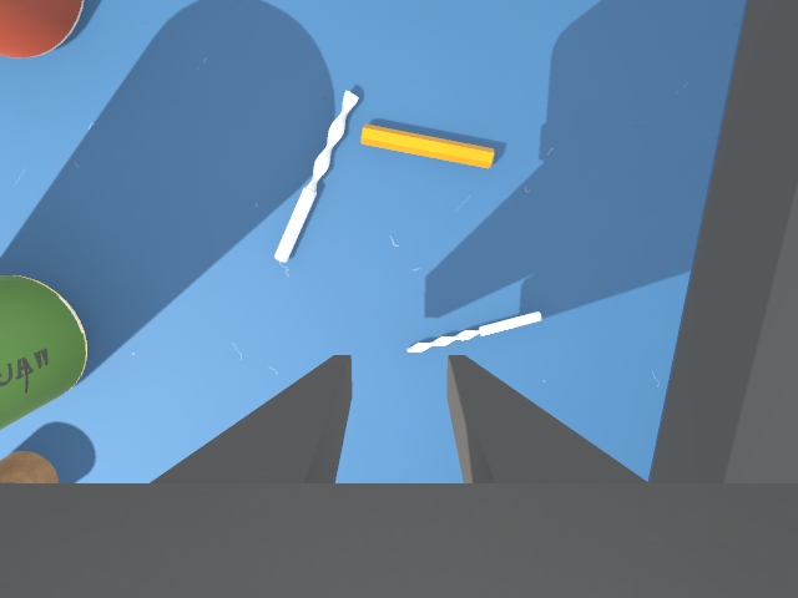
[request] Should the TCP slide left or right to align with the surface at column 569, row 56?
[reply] Relative to the gripper, the surface at column 569, row 56 is on the right.
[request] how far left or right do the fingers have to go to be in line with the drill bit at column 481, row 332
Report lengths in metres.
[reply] Measured sideways from the fingers, the position of the drill bit at column 481, row 332 is 0.032 m to the right.
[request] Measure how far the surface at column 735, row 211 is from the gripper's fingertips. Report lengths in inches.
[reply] The gap between the jaw tips and the surface at column 735, row 211 is about 13.2 in.
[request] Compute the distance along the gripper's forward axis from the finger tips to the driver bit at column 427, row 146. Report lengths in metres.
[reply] The driver bit at column 427, row 146 lies ahead of the gripper tips, along the gripper axis, by 0.027 m.
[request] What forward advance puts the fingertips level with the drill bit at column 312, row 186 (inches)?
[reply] For the fingertips to be even with the drill bit at column 312, row 186, the arm must advance 1.2 in.
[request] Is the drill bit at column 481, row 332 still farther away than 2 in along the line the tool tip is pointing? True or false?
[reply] False
